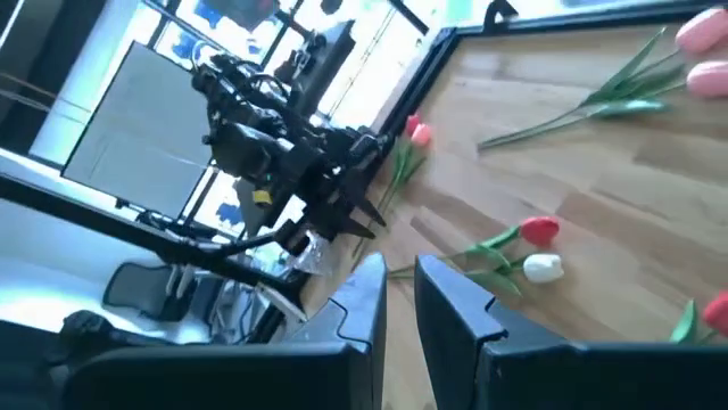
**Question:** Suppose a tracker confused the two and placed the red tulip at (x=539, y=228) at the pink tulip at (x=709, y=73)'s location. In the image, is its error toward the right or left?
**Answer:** Right

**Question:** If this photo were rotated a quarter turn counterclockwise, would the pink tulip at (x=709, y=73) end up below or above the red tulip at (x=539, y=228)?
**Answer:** Above

